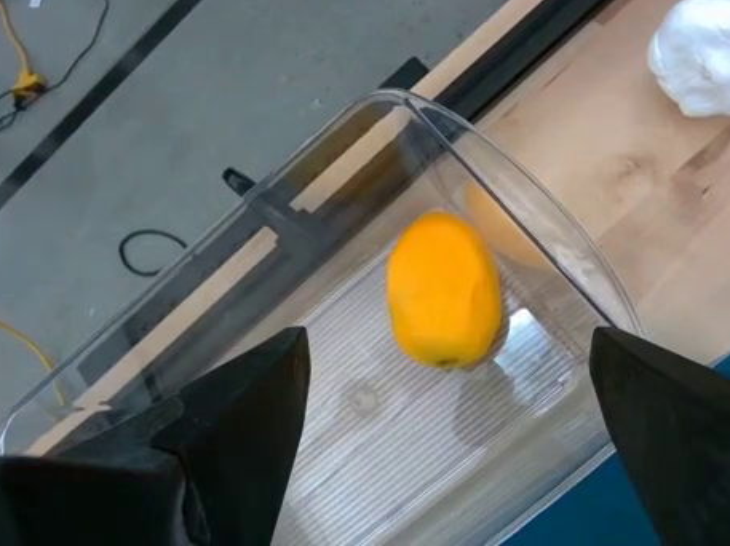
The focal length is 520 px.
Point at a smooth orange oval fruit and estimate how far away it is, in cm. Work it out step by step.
Pixel: (441, 267)
Endpoints: (444, 213), (444, 366)
Size in the image = 366 - 213 = 153 px
Actual size ≈ 7.1 cm
Distance = focal length × actual size / size in the image = 520 × 7.1 / 153 = 24.1 cm
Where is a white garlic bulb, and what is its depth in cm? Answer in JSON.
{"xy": [722, 43], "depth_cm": 22.6}
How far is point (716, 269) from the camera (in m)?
0.25
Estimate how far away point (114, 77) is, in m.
1.59
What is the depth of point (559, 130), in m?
0.29
